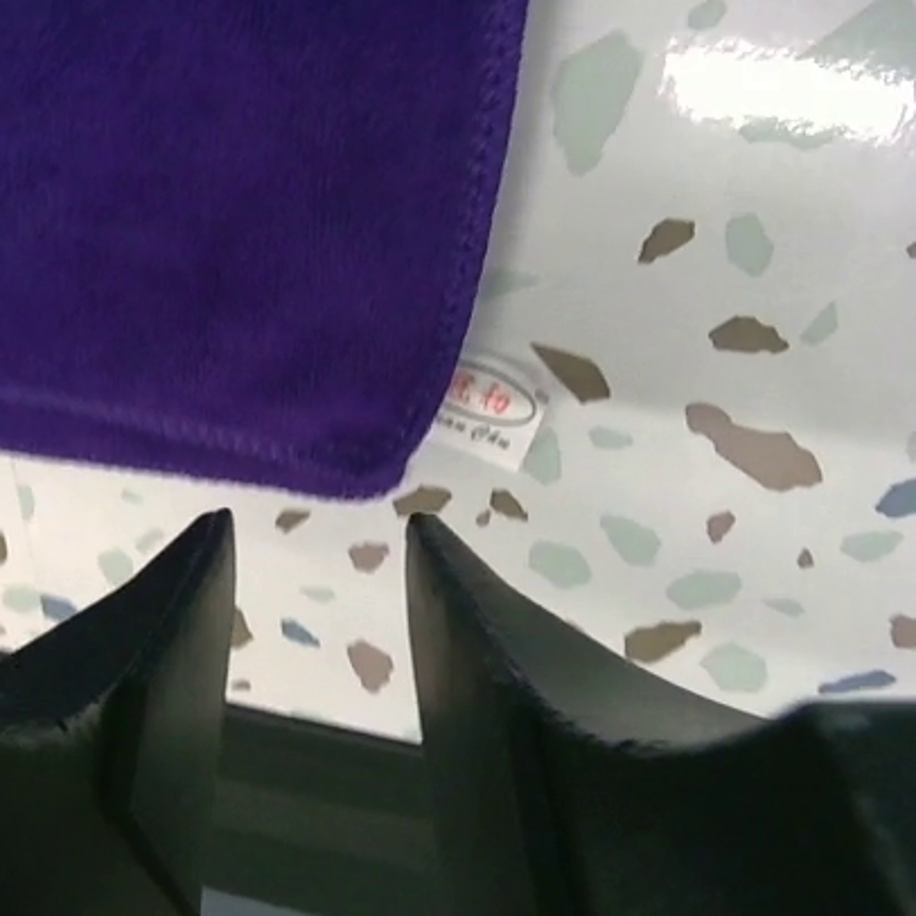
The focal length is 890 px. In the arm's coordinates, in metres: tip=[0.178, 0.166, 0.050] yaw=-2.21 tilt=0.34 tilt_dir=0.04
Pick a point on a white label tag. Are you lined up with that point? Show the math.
White label tag: at (492, 409)
Where the gripper would land: (357, 425)
Gap right in the picture ≈ 0.026 m
Gap up in the picture ≈ 0.000 m
Picture right, in the arm's axes = (cos(yaw), sin(yaw)) = (cos(-2.21), sin(-2.21)) = (-0.597, -0.803)
Picture up, in the arm's axes = (-sin(yaw), cos(yaw)) = (0.803, -0.597)
Move = gap right · picture right + gap up · picture up = 0.026 · (-0.597, -0.803) + 0.000 · (0.803, -0.597) = (-0.016, -0.021) m
New position = tip + move = (0.178, 0.166) + (-0.016, -0.021) = (0.162, 0.145) m
Length of the move = √((-0.016)² + (-0.021)²) = 0.026 m
Lined up (within 0.02 m)? 0.026 ≥ 0.02, so no
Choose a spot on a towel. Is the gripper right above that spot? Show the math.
Towel: at (107, 168)
Where the gripper would land: (357, 425)
Gap right in the picture ≈ -0.047 m
Gap up in the picture ≈ 0.047 m
Picture right, in the arm's axes = (cos(yaw), sin(yaw)) = (cos(-2.21), sin(-2.21)) = (-0.597, -0.803)
Picture up, in the arm's axes = (-sin(yaw), cos(yaw)) = (0.803, -0.597)
Move = gap right · picture right + gap up · picture up = -0.047 · (-0.597, -0.803) + 0.047 · (0.803, -0.597) = (0.066, 0.010) m
New position = tip + move = (0.178, 0.166) + (0.066, 0.010) = (0.244, 0.176) m
Length of the move = √(0.066² + 0.010²) = 0.067 m
Lined up (within 0.02 m)? 0.067 ≥ 0.02, so no
